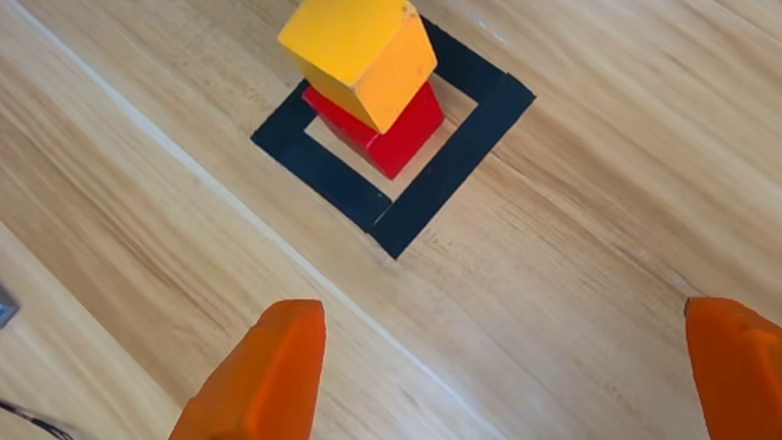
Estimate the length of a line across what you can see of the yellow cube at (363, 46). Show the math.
Physical size ≈ 5.3 cm
Endpoints: (304, 2), (419, 88)
Apparent size = √((419 − 304)² + (88 − 2)²) = 144 px
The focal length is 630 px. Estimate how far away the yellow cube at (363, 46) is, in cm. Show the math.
Depth = focal length × physical size / apparent size = 630 × 5.3 / 144 = 23.2 cm
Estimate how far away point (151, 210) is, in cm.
31.7
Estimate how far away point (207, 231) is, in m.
0.310
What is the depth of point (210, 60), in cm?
32.8
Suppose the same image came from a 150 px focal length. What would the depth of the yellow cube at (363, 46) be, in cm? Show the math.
Depth = focal length × physical size / apparent size = 150 × 5.3 / 144 = 5.5 cm
